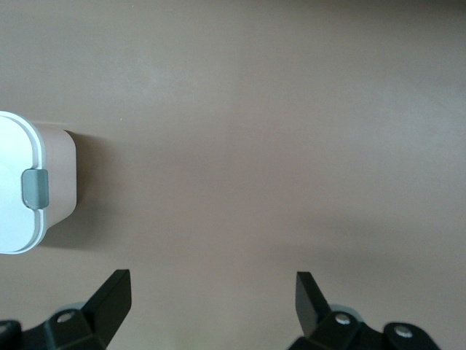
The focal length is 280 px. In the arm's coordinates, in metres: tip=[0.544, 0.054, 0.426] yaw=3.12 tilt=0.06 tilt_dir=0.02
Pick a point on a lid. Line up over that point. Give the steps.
Lid: at (23, 174)
Going straight down, the gripper lands at: (239, 180)
Error right in the picture ~ -0.346 m
Error up in the picture ~ 0.032 m
Picture right, in the arm's axes = (cos(yaw), sin(yaw)) = (cos(3.12), sin(3.12)) = (-1.000, 0.022)
Picture up, in the arm's axes = (-sin(yaw), cos(yaw)) = (-0.022, -1.000)
Move = error right * picture right + error up * picture up = -0.346 * (-1.000, 0.022) + 0.032 * (-0.022, -1.000) = (0.345, -0.040) m
New position = tip + move = (0.544, 0.054) + (0.345, -0.040) = (0.889, 0.014) m
Distance to move = sqrt(0.345**2 + (-0.040)**2) = 0.347 m
Lined up to begin with (within 0.02 m)? 0.347 >= 0.02, so no
